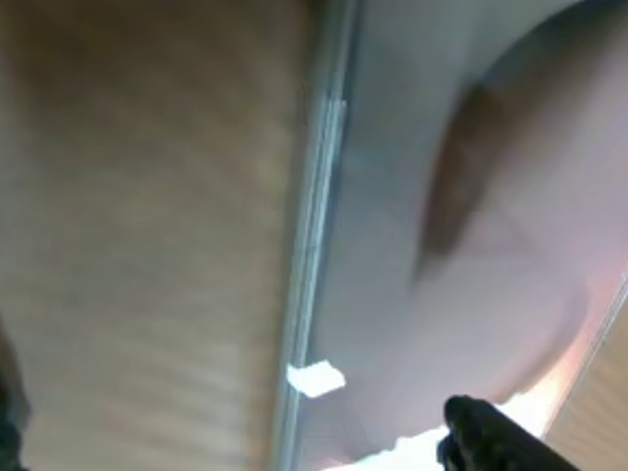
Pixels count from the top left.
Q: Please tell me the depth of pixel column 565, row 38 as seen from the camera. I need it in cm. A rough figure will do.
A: around 9 cm
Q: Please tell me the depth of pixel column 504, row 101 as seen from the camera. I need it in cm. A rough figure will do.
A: around 10 cm
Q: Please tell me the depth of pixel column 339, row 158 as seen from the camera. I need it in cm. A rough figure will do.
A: around 9 cm
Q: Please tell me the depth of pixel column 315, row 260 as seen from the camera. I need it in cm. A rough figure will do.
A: around 10 cm
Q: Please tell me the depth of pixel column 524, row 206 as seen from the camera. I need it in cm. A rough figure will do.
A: around 12 cm
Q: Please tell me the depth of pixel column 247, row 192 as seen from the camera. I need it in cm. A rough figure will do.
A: around 10 cm
